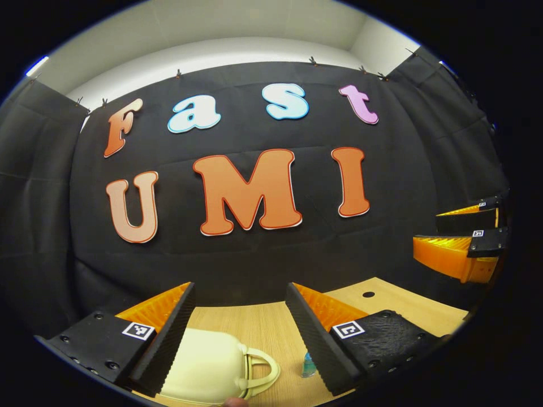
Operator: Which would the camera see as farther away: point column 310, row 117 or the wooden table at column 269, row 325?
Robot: point column 310, row 117
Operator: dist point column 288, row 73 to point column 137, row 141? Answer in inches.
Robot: 33.6
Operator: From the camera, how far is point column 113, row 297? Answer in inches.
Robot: 22.1
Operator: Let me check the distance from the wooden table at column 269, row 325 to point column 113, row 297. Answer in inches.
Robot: 32.8
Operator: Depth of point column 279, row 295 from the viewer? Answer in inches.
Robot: 27.2
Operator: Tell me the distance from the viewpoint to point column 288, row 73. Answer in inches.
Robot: 28.4
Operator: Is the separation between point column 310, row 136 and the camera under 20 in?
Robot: Nope.
